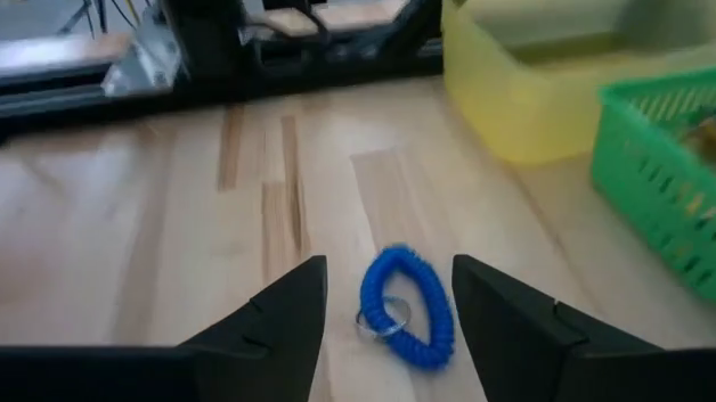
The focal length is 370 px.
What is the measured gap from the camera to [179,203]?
0.22 m

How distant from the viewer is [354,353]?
0.515ft

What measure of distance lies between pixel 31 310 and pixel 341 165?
0.18m

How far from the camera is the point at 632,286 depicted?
17.1 centimetres

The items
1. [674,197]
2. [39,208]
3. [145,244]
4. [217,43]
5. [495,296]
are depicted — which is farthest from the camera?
[217,43]

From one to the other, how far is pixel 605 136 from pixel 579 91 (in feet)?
0.09

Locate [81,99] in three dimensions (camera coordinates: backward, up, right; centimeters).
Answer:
(-27.1, 7.5, -20.4)

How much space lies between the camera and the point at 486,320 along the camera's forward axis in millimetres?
85

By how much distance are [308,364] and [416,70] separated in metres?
0.27

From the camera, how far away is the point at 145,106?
27.9cm

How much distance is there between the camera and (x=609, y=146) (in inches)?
7.46

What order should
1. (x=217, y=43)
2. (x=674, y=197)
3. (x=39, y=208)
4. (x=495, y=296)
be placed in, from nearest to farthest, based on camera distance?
(x=495, y=296), (x=674, y=197), (x=39, y=208), (x=217, y=43)

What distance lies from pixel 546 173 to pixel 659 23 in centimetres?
18.0

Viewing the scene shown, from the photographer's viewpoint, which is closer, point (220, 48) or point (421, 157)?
point (421, 157)

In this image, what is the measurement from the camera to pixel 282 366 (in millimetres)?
63

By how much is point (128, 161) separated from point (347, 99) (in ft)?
0.53

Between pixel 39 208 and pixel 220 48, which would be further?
pixel 220 48

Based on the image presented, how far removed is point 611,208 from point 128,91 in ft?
1.08

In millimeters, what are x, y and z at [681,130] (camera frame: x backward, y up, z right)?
(-191, 37, 170)

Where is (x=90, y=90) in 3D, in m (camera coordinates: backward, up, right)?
(-0.281, 0.085, -0.205)

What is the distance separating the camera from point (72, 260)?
197mm

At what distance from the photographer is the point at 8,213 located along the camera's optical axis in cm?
22.3

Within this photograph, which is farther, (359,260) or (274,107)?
(274,107)
